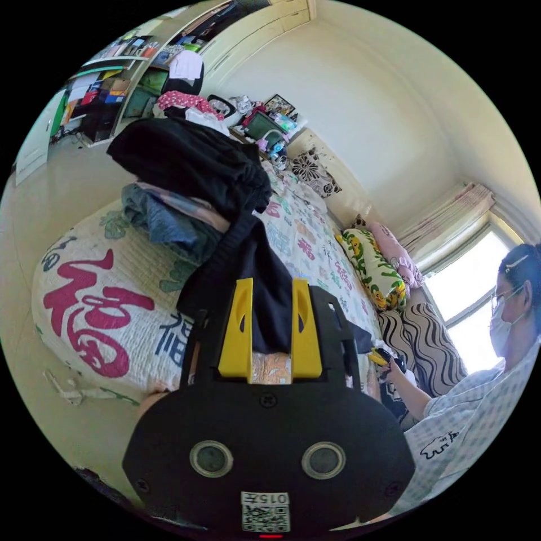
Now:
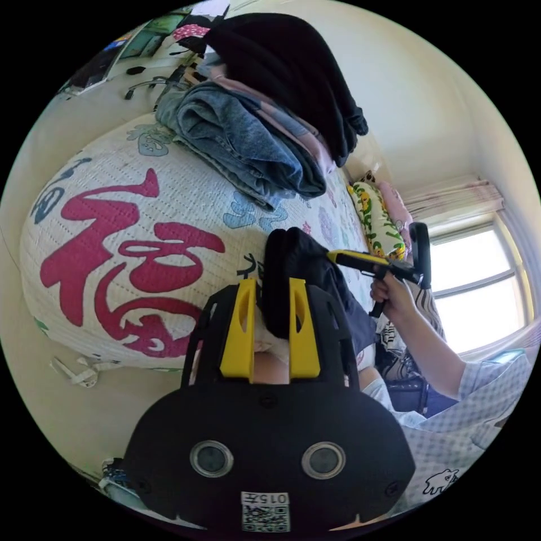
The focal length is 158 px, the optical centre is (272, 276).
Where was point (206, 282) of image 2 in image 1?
[131, 330]
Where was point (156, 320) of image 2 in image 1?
[95, 345]
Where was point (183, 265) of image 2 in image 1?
[116, 315]
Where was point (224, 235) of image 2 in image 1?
[156, 297]
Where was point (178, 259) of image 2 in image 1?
[113, 311]
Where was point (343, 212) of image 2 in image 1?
[324, 263]
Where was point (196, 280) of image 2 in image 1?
[123, 326]
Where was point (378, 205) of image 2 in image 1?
[370, 248]
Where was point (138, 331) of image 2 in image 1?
[86, 350]
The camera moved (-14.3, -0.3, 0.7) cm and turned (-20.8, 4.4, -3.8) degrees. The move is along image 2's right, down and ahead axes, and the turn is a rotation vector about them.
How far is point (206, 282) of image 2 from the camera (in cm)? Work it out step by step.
In image 1: (131, 330)
Lens distortion: too large to triangulate
Depth by eye ~ 14.5 cm
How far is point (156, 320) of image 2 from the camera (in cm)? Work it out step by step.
In image 1: (95, 345)
Lens distortion: too large to triangulate
Depth by eye ~ 10.3 cm
